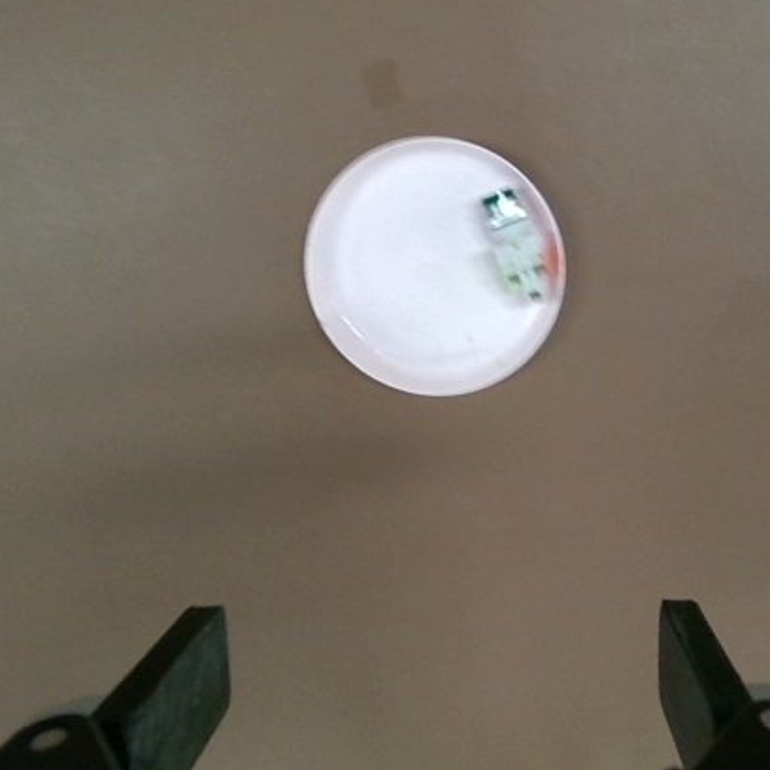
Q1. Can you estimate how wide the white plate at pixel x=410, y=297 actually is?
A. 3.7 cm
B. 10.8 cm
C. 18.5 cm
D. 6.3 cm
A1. C. 18.5 cm

